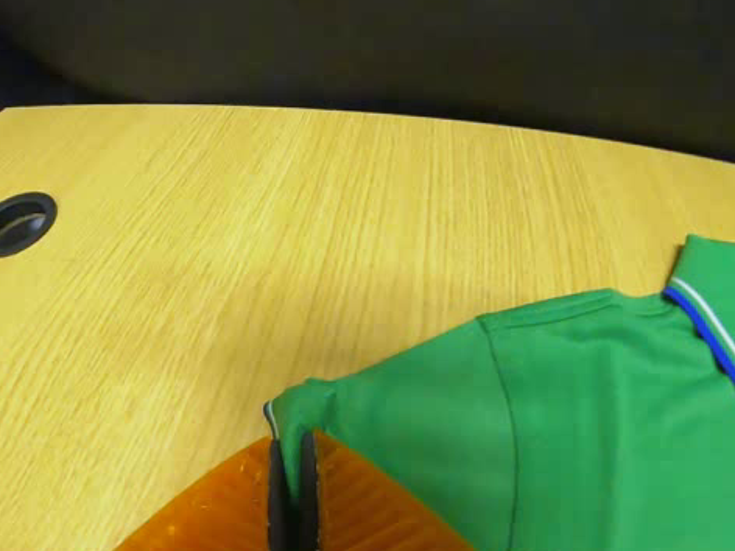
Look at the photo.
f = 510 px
Query: Distance from camera to the surface at (418,355): does it exceed 29 centimeters? Return a boolean.
Result: false
Query: What distance separates the surface at (225,452) from the camera?
Result: The surface at (225,452) sits about 13.8 centimeters away.
Query: How far away does the surface at (430,363) sit from the point where this was shot?
Result: The surface at (430,363) sits about 17.3 centimeters away.
Query: Determine whether the surface at (145,503) is located at a distance greater than 7.3 centimeters from the camera. Return a boolean.
Result: true
Query: So which is further, the surface at (410,257) or the surface at (455,49)?
Result: I think the surface at (455,49).
Query: In this picture, how far from the camera is the surface at (106,438)?
Result: The camera is 13.6 centimeters from the surface at (106,438).
